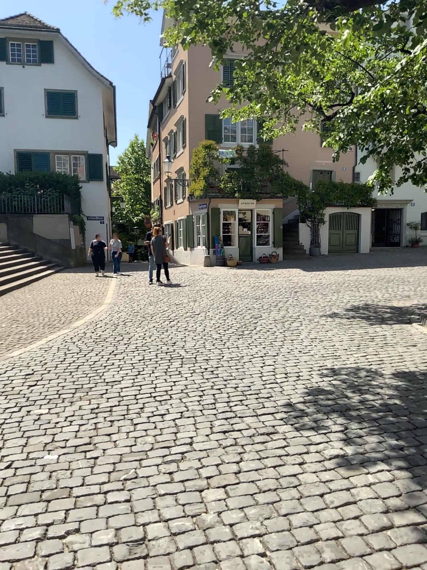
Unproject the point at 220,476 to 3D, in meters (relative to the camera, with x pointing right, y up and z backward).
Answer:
(0.04, -1.24, -3.04)

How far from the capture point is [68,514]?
8.81 ft

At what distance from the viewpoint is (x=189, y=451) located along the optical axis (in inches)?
134

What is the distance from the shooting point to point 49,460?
3.31m

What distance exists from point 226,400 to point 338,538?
1.95m

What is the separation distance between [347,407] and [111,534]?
2309mm

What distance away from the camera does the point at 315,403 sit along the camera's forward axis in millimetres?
4172

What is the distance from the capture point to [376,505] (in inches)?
107

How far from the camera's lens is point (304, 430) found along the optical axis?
146 inches

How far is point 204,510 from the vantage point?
269cm

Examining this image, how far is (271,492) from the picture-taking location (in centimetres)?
286

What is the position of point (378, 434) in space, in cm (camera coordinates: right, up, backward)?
(125, -115, -360)

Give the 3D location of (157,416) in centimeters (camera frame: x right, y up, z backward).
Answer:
(-48, -114, -405)

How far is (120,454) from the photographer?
340cm
